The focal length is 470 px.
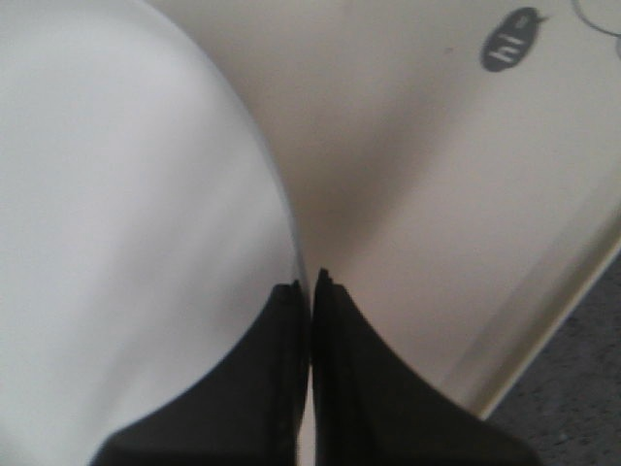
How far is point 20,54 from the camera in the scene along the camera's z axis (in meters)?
0.158

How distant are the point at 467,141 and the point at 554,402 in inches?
4.44

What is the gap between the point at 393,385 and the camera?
76 mm

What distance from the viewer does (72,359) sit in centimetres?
17.5

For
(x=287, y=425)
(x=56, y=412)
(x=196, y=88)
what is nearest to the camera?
(x=287, y=425)

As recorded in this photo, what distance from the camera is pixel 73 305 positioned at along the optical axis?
173 millimetres

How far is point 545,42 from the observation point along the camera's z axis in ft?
0.666

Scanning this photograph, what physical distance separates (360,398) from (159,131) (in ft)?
0.394

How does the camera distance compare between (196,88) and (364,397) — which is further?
(196,88)

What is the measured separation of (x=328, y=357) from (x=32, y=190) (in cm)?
13.0

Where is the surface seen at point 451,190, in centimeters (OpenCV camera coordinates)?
(6.0, -0.9, 20.4)

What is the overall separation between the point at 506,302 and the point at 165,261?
0.135m

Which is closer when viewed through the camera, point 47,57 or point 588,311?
point 47,57

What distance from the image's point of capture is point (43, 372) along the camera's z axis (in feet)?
0.583

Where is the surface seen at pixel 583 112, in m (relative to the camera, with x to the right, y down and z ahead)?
(0.111, -0.041, 0.196)

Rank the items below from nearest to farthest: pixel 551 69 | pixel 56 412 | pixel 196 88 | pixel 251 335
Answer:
pixel 251 335 → pixel 196 88 → pixel 56 412 → pixel 551 69

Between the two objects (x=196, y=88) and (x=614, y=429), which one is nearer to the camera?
(x=196, y=88)

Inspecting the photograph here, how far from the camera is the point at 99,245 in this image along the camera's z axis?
0.170 m

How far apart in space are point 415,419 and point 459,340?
14.2 centimetres

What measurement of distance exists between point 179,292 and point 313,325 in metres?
0.069

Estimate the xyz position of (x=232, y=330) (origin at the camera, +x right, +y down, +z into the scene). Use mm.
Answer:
(-27, 40, 161)

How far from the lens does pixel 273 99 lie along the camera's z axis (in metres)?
0.224

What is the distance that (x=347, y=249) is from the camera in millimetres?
210
